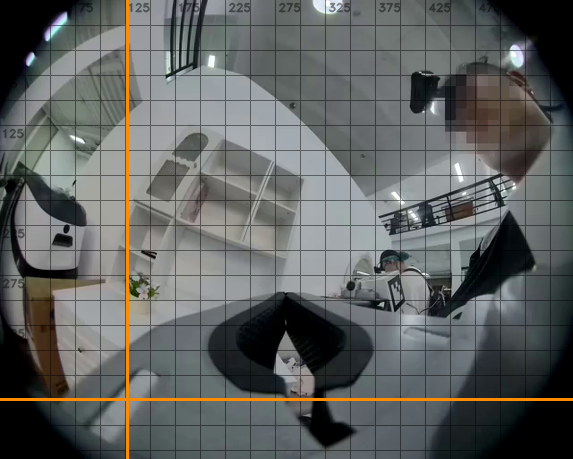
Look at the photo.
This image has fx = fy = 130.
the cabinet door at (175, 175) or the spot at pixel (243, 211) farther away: spot at pixel (243, 211)
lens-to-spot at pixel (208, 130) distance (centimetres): 78
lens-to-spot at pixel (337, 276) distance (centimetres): 127
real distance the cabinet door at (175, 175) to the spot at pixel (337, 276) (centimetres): 156
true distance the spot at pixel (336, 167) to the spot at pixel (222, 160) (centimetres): 142
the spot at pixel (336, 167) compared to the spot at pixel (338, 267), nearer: spot at pixel (338, 267)
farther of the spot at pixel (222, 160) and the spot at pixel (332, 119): spot at pixel (332, 119)
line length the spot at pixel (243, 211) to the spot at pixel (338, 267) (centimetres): 106
